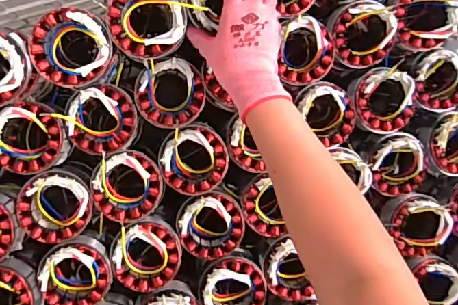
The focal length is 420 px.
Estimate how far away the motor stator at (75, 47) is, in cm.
47.4
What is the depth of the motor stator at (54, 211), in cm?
51.4
